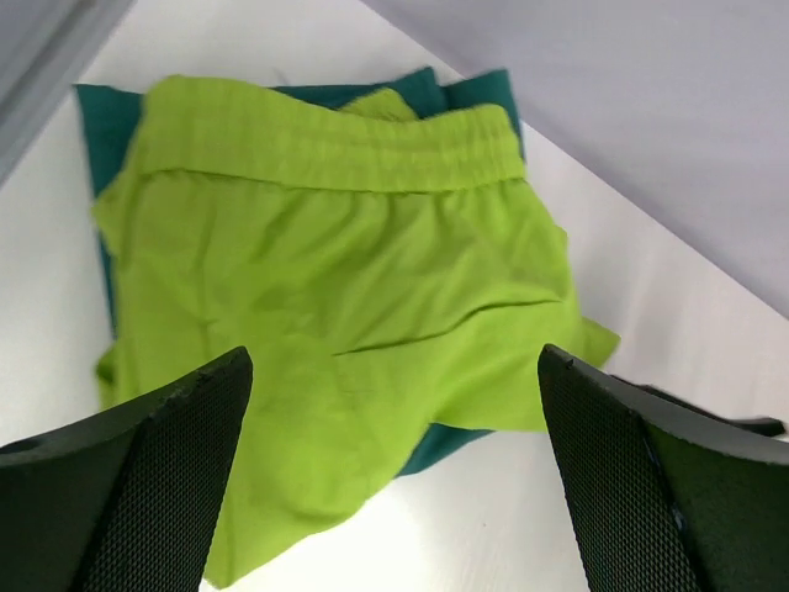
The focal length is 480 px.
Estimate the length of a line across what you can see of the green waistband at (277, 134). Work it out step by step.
Real size ≈ 21.1 cm
Edges: (143, 122), (519, 156)
Size in pixels = √((519 - 143)² + (156 - 122)²) = 378 px
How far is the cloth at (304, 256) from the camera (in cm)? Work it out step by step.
Real size ≈ 22.9 cm
Edges: (218, 81), (405, 461)
Size in pixels = √((405 - 218)² + (461 - 81)²) = 424 px
Depth = focal length · real size / size in pixels = 480 · 22.9 / 424 = 25.9 cm
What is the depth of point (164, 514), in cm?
9.5
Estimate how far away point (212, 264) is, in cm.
24.0
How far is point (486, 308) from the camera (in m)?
0.27
